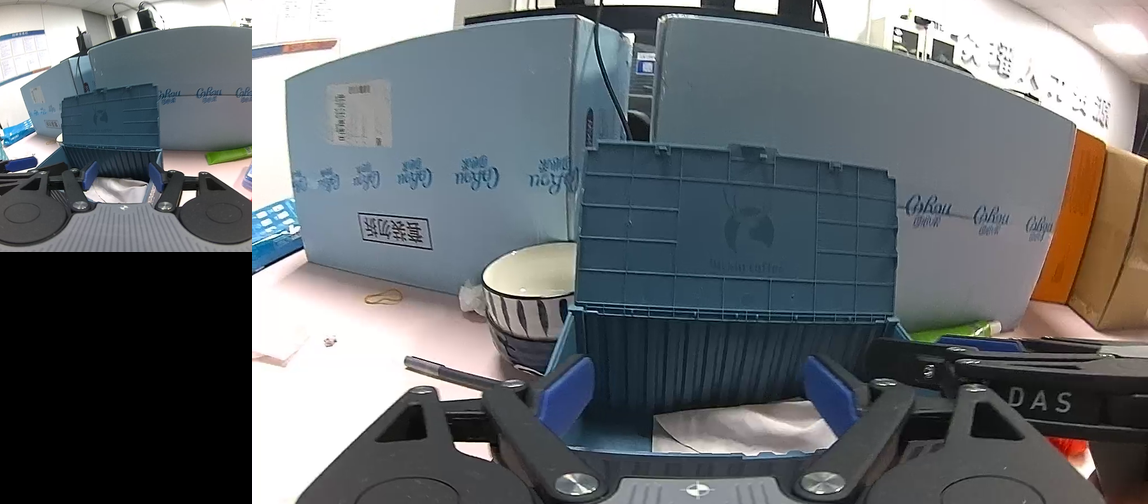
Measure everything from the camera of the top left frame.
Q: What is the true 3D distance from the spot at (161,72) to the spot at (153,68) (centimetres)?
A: 1.9
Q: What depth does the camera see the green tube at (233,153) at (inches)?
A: 10.1
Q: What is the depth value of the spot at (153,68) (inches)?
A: 10.9
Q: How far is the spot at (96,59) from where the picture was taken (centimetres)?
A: 31.9
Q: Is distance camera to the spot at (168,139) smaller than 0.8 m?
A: yep
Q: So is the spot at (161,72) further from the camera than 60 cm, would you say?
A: nope
